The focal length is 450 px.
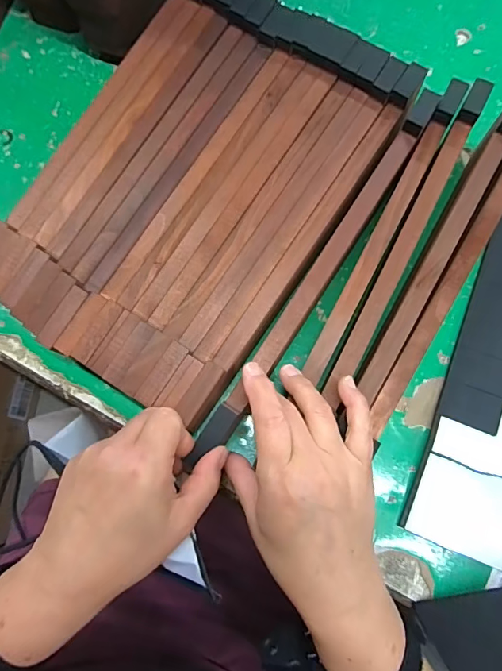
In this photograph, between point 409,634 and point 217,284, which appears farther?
point 217,284

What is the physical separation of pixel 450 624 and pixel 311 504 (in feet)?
0.559

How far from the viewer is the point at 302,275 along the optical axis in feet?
1.161

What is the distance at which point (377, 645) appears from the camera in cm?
26.1

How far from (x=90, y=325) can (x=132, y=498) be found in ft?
0.477

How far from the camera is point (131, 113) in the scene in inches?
15.59

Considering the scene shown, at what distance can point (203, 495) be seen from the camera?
0.288 meters

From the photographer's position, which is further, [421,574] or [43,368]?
[43,368]

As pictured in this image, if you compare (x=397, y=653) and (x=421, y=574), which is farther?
(x=421, y=574)

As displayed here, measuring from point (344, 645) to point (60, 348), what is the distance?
27.8cm

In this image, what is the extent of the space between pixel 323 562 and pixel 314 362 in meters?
0.139

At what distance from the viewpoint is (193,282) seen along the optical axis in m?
0.357

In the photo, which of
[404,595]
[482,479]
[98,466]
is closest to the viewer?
[98,466]

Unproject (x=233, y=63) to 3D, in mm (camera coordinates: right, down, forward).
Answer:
(-15, -238, 400)

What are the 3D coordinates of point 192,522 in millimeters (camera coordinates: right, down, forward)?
(-37, 119, 280)

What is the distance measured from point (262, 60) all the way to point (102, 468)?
0.359m

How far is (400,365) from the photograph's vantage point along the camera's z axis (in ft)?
1.102

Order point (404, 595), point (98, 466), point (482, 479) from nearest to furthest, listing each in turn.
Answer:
1. point (98, 466)
2. point (404, 595)
3. point (482, 479)

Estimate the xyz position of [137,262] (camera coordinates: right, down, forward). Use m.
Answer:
(-0.092, -0.059, 0.364)

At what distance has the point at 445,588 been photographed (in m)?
0.336

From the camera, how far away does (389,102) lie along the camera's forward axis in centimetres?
37.8

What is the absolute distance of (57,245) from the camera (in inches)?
14.60

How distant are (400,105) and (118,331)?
294 millimetres
